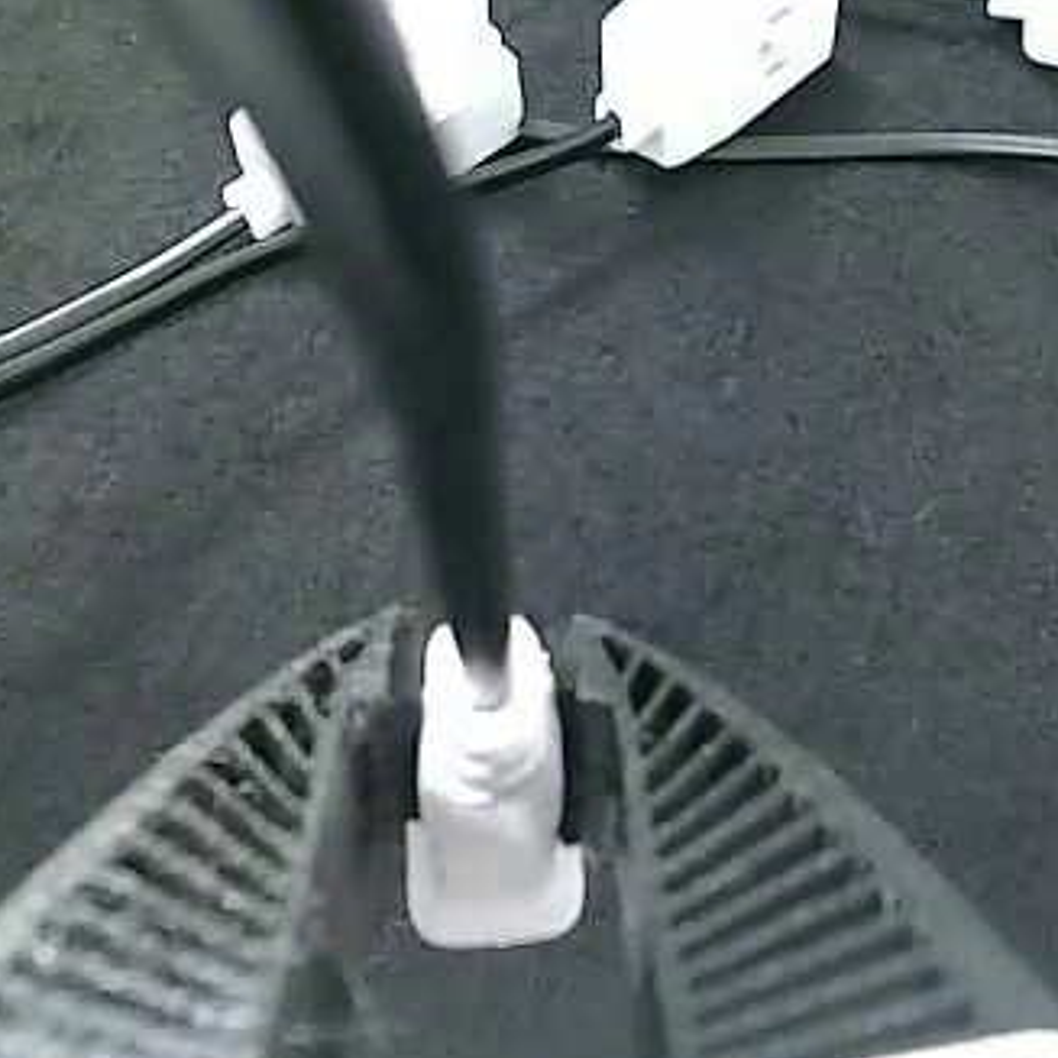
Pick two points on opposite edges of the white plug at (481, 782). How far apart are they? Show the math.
Physical size: about 1.2 cm
Edges: (415, 782), (561, 782)
Apparent size = 561 - 415 = 146 px
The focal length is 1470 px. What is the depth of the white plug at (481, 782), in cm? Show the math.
Distance = focal length * physical size / apparent size = 1470 * 1.2 / 146 = 12.1 cm
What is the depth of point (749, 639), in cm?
22.6
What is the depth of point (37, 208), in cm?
27.6
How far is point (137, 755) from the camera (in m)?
0.22
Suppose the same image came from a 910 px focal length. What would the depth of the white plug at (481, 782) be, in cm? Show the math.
Distance = focal length * physical size / apparent size = 910 * 1.2 / 146 = 7.5 cm
